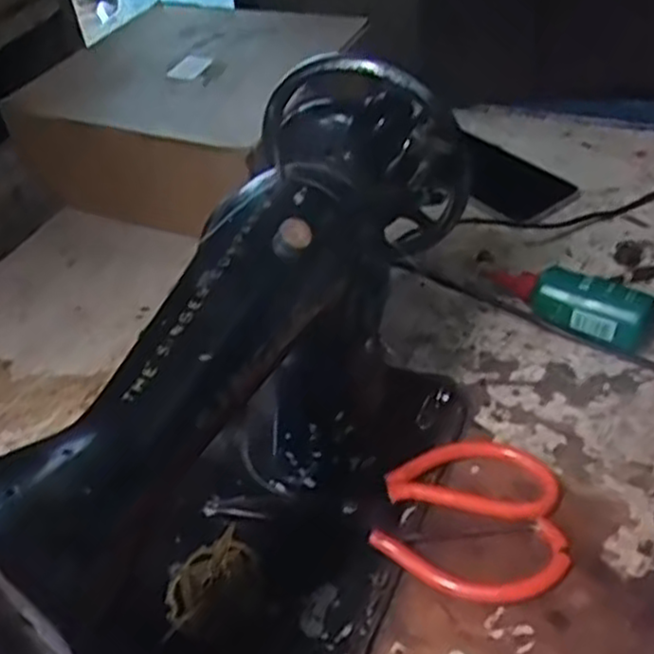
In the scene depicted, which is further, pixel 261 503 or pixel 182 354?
pixel 261 503

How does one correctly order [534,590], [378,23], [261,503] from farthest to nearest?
[378,23]
[261,503]
[534,590]

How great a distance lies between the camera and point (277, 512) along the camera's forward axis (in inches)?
17.76

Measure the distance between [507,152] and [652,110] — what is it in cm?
15.4

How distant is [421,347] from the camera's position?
21.54 inches

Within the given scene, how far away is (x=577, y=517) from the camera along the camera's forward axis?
43.4 centimetres

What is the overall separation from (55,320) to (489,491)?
356 mm

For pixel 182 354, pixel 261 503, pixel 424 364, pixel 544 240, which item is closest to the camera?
pixel 182 354

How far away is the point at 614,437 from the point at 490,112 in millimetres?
406

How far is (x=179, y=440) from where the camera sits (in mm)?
303

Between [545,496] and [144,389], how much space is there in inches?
9.78

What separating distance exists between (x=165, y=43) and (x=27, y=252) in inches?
9.53

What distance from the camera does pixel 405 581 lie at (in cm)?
41.4

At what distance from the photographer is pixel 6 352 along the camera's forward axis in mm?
572

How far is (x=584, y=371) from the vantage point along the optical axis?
514 millimetres

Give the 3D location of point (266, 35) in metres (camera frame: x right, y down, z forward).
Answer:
(-0.055, -0.267, 0.690)

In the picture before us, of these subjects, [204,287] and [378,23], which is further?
[378,23]

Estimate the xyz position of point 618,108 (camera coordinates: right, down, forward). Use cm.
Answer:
(28.7, -21.5, 74.7)

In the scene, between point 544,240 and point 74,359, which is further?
point 544,240

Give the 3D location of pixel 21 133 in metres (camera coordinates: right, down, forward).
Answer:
(-0.270, -0.171, 0.664)

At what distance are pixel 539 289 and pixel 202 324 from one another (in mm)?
296

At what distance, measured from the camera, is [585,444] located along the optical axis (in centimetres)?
47.1

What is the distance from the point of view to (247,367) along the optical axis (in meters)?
0.328
